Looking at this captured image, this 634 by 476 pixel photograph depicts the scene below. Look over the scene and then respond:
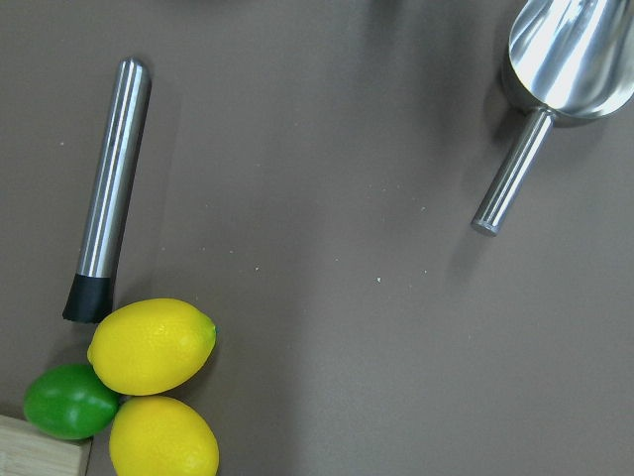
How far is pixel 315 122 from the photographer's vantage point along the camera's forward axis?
1.199 feet

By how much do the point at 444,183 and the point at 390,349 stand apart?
0.450ft

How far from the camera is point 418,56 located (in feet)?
1.188

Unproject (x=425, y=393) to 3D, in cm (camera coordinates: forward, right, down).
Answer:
(36.0, 8.4, 12.3)

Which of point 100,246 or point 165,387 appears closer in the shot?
point 165,387

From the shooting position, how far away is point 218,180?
14.52 inches

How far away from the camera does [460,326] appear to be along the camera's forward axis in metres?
0.359

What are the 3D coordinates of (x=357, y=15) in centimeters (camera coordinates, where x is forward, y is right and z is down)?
(36.5, 3.1, -17.6)

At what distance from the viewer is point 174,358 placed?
1.051 feet

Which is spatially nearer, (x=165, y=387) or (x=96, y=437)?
(x=165, y=387)

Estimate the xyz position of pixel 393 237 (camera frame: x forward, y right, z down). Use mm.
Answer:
(362, 60, 1)

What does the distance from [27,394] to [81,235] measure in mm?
125

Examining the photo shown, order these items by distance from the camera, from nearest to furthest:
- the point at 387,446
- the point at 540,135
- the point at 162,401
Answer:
the point at 540,135 < the point at 162,401 < the point at 387,446

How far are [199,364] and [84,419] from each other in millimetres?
92

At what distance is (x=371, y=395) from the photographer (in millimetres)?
362

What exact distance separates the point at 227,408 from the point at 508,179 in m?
0.273

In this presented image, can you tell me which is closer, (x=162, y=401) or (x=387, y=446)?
(x=162, y=401)

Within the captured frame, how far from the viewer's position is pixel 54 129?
375 millimetres

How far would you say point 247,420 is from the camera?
0.366 metres

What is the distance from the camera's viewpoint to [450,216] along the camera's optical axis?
36.0 cm

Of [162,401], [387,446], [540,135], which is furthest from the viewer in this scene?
[387,446]

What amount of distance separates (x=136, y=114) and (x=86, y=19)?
0.318 feet

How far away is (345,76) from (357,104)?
2.4 cm
